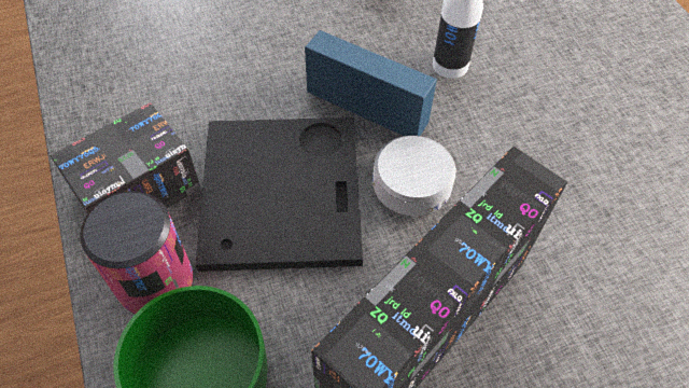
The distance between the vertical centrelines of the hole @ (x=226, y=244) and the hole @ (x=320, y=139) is 159 mm.
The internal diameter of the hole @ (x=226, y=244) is 13 mm.
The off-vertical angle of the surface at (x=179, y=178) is 0°.
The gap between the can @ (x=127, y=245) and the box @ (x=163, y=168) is 29 mm.
